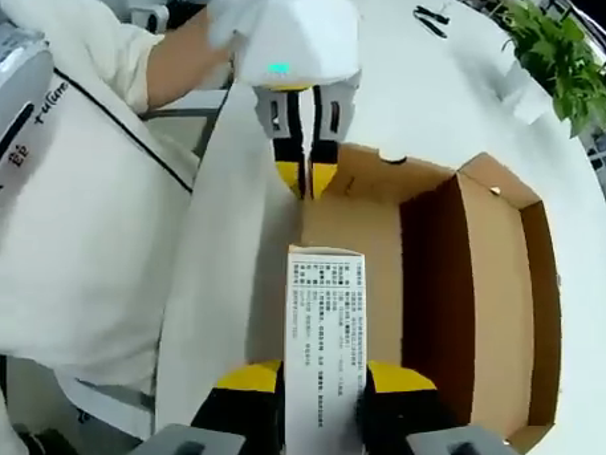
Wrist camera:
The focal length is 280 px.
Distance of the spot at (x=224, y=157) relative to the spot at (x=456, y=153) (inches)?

14.1 in

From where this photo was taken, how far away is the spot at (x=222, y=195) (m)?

0.308 m

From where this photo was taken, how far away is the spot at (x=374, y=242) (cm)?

29.5 cm

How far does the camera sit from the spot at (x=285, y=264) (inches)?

11.1 in

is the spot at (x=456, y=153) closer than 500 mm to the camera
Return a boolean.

true

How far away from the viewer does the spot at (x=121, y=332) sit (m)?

0.216 m

